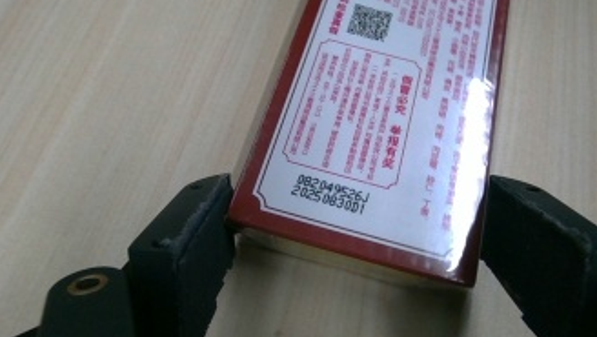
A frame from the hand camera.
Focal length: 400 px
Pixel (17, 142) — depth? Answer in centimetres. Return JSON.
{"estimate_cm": 12.5}

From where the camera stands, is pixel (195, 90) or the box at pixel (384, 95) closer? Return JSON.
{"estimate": "box at pixel (384, 95)"}

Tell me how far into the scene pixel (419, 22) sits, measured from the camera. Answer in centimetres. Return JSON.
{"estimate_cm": 11.2}

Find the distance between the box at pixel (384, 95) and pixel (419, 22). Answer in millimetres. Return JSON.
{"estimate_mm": 27}

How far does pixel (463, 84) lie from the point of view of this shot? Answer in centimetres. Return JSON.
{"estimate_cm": 10.3}

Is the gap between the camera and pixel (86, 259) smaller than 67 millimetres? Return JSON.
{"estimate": false}

